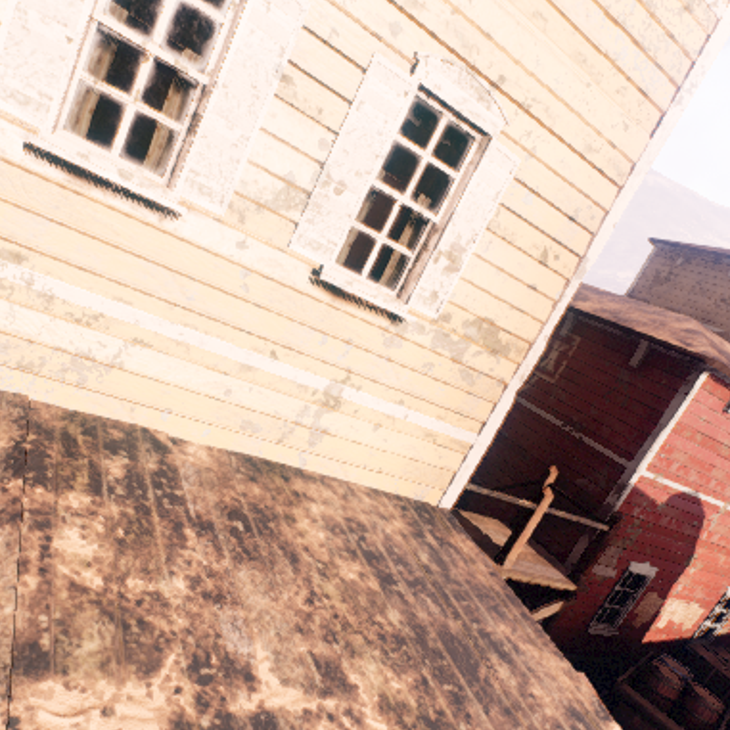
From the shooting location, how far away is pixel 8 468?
10.6 ft

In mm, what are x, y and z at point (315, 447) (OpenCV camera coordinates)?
(-445, 730, 5222)

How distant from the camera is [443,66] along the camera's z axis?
455 centimetres

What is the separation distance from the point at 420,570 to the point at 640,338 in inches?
328

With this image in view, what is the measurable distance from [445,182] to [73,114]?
501 cm

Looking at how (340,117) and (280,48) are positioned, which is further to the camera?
(340,117)

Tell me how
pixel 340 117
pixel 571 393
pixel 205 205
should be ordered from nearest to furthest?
pixel 205 205 → pixel 340 117 → pixel 571 393

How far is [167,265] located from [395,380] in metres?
2.17

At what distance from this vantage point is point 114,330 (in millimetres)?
4114

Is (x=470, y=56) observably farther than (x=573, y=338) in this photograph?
No

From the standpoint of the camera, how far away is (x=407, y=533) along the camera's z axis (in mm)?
5204

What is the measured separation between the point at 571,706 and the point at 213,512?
2.82 meters

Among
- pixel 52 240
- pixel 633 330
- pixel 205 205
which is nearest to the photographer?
pixel 52 240

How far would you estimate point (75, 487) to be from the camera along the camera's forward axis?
343 cm

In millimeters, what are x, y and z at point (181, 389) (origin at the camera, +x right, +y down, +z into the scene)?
(-1391, 201, 4497)

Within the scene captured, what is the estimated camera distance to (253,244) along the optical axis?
4.39m

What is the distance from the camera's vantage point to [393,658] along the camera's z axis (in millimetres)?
3577

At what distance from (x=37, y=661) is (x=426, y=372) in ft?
12.6

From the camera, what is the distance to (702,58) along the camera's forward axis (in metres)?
5.61

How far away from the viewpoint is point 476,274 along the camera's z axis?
536 cm

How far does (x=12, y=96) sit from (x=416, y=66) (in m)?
2.57

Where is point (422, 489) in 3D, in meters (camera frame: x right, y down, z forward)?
(0.54, 1.25, 5.99)

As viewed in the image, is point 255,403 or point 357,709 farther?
point 255,403
